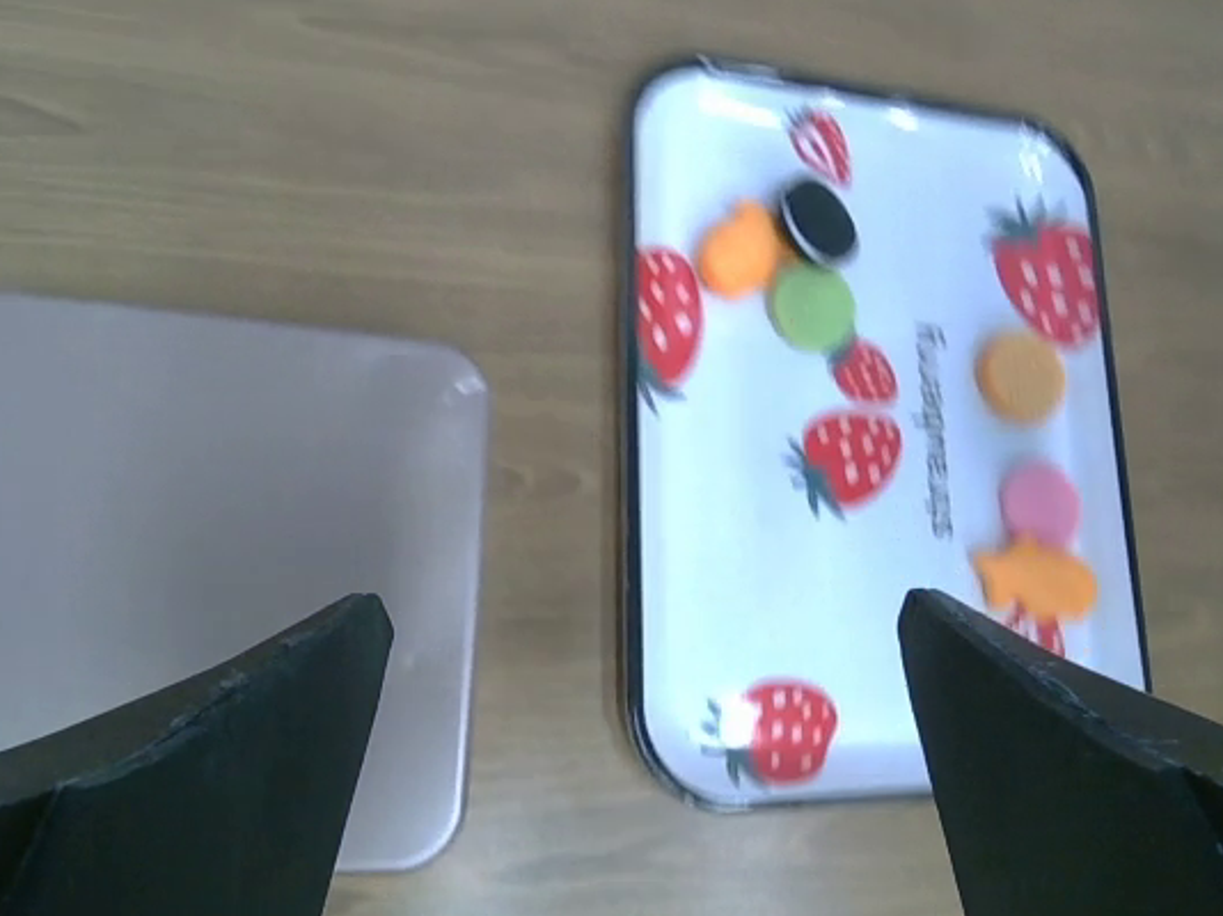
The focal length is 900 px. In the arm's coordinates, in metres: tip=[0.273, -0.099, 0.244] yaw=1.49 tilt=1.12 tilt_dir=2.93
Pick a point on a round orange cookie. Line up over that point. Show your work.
Round orange cookie: pixel (1018, 374)
Spot straight below the gripper: (498, 674)
Gap right in the picture ≈ 0.260 m
Gap up in the picture ≈ 0.154 m
Picture right, in the arm's axes = (cos(yaw), sin(yaw)) = (cos(1.49), sin(1.49)) = (0.081, 0.997)
Picture up, in the arm's axes = (-sin(yaw), cos(yaw)) = (-0.997, 0.081)
Move = gap right × picture right + gap up × picture up = 0.260 × (0.081, 0.997) + 0.154 × (-0.997, 0.081) = (-0.132, 0.272) m
Goal = tip + move = (0.273, -0.099) + (-0.132, 0.272) = (0.141, 0.173) m
Length of the move = √((-0.132)² + 0.272²) = 0.302 m
Lined up to begin with (within 0.02 m)? 0.302 ≥ 0.02, so no
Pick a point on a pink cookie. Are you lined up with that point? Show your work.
Pink cookie: pixel (1038, 495)
Spot straight below the gripper: (498, 674)
Gap right in the picture ≈ 0.270 m
Gap up in the picture ≈ 0.091 m
Picture right, in the arm's axes = (cos(yaw), sin(yaw)) = (cos(1.49), sin(1.49)) = (0.081, 0.997)
Picture up, in the arm's axes = (-sin(yaw), cos(yaw)) = (-0.997, 0.081)
Move = gap right × picture right + gap up × picture up = 0.270 × (0.081, 0.997) + 0.091 × (-0.997, 0.081) = (-0.069, 0.277) m
Goal = tip + move = (0.273, -0.099) + (-0.069, 0.277) = (0.204, 0.178) m
Length of the move = √((-0.069)² + 0.277²) = 0.285 m
Lined up (within 0.02 m)? 0.285 ≥ 0.02, so no
